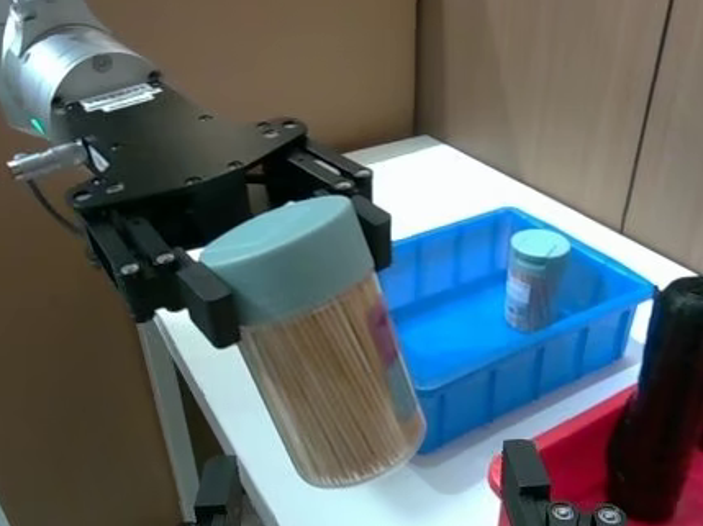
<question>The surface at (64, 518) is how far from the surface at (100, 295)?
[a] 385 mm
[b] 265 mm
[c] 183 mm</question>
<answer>a</answer>
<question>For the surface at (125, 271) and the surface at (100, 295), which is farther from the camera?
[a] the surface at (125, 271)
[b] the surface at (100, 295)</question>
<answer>b</answer>
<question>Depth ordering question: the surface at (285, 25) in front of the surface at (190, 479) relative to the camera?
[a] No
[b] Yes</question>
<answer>b</answer>
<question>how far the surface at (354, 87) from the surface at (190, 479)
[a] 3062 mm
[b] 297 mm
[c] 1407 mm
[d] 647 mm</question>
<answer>d</answer>
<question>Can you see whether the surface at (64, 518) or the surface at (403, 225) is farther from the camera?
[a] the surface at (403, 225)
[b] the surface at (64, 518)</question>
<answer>b</answer>
